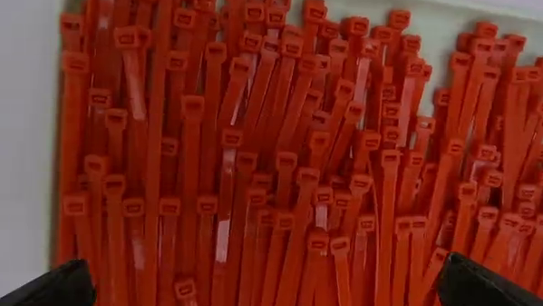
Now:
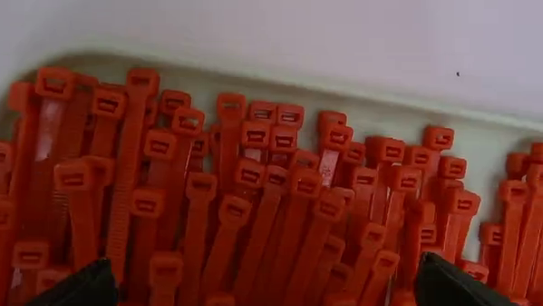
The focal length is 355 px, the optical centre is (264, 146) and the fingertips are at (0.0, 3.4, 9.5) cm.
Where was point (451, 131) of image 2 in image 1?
[409, 12]
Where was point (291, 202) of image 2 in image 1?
[282, 63]
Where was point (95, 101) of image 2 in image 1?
out of view
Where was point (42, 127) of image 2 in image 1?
[101, 5]
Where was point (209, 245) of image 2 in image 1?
[222, 92]
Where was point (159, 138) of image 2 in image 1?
[183, 12]
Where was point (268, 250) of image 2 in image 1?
[266, 99]
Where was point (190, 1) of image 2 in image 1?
out of view
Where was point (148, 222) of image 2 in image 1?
[178, 74]
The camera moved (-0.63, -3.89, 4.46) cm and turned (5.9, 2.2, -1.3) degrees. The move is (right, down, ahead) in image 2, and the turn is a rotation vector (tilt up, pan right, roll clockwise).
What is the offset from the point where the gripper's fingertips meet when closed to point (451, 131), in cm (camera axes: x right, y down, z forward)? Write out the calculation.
In image 1: (409, 12)
Lens distortion: small
Without the rotation = (409, 12) rotated by (-5.9, -2.2, 1.3) degrees = (391, 57)
Parallax in y = 57 − 131 = -74 px
Pixels from centre = 57 − 146 = -89 px
Depth = (focal length × move down − pixels from centre × move ahead) ÷ parallax = (355 × (-3.89) − (-89) × 4.46) ÷ (-74) = (-1380.95 − (-396.94)) ÷ (-74) = -984.01 ÷ (-74) = 13.3 cm
Right of the camera = (x − centre x) × depth ÷ focal length = (451 − 264) × 13.3 ÷ 355 = 7.0 cm
Down from the camera = (y − centre y) × depth ÷ focal length = (131 − 146) × 13.3 ÷ 355 = -0.6 cm
From the fingertips = (right, down, depth) − fingertips = (7.0, -0.6, 13.3) − (0.0, 3.4, 9.5) = (7.0, -4.0, 3.8) cm
Would the fingertips close on that exact spot? no
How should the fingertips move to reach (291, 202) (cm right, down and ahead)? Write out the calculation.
In image 1: (282, 63)
Lens distortion: small
Without the rotation = (282, 63) rotated by (-5.9, -2.2, 1.3) degrees = (270, 101)
Parallax in y = 101 − 202 = -101 px
Pixels from centre = 101 − 146 = -45 px
Depth = (focal length × move down − pixels from centre × move ahead) ÷ parallax = (355 × (-3.89) − (-45) × 4.46) ÷ (-101) = (-1380.95 − (-200.7)) ÷ (-101) = -1180.25 ÷ (-101) = 11.7 cm
Right of the camera = (x − centre x) × depth ÷ focal length = (291 − 264) × 11.7 ÷ 355 = 0.9 cm
Down from the camera = (y − centre y) × depth ÷ focal length = (202 − 146) × 11.7 ÷ 355 = 1.8 cm
From the fingertips = (right, down, depth) − fingertips = (0.9, 1.8, 11.7) − (0.0, 3.4, 9.5) = (0.9, -1.6, 2.2) cm
Would the fingertips close on that exact spot? no
